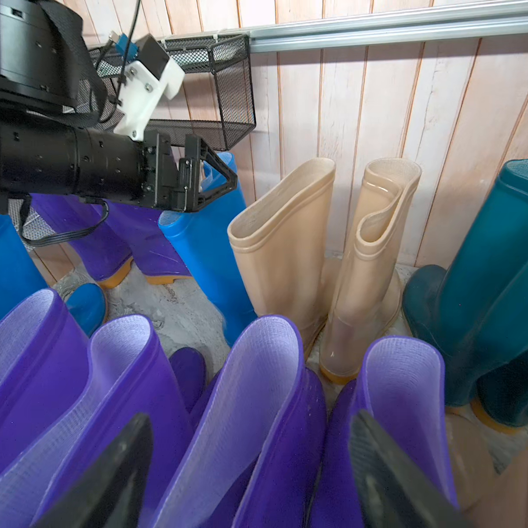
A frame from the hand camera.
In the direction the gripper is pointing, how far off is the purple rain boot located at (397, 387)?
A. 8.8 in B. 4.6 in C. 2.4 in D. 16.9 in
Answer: C.
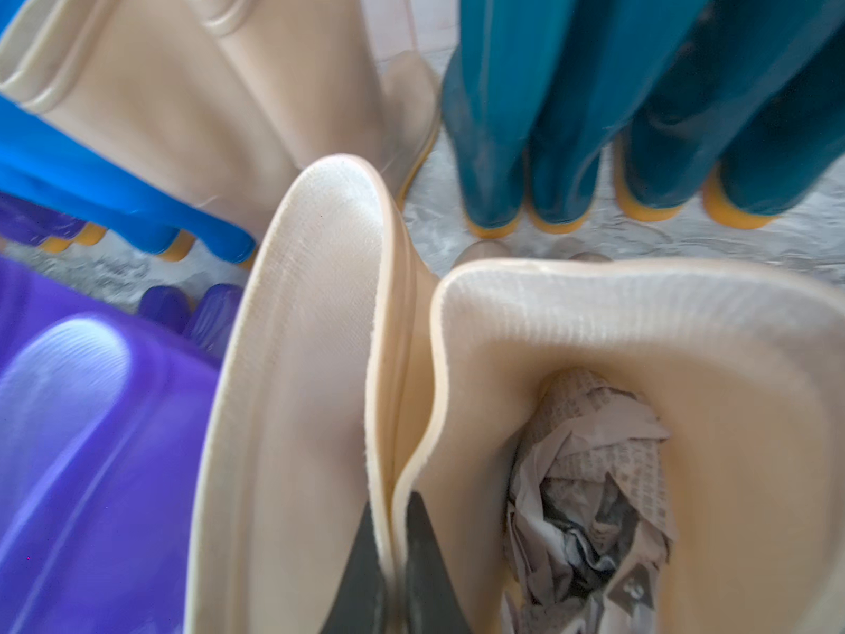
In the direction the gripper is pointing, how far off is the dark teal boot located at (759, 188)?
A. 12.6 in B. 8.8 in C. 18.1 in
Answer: B.
